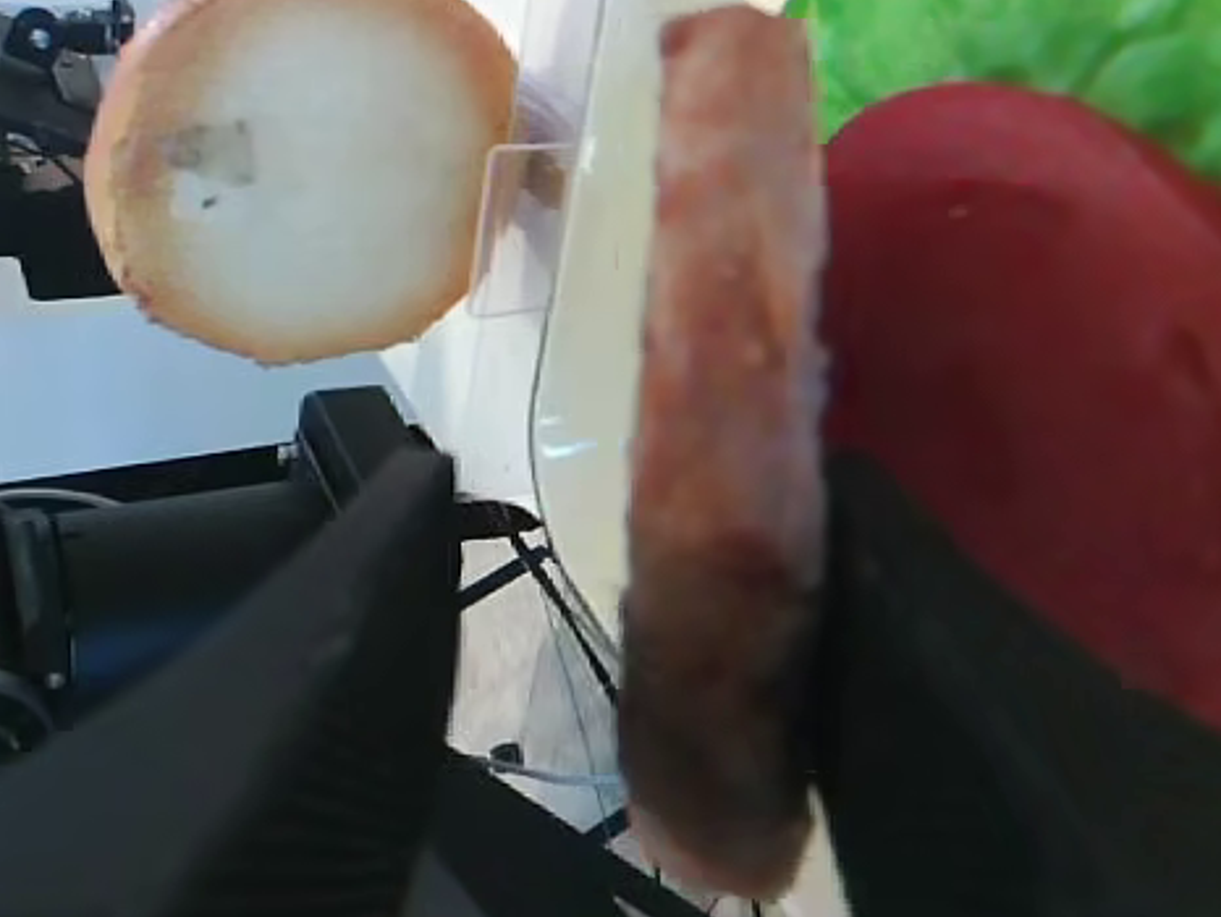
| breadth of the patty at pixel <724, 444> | 1.6 centimeters |
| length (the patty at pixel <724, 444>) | 7.7 centimeters |
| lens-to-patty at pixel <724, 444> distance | 10.5 centimeters |
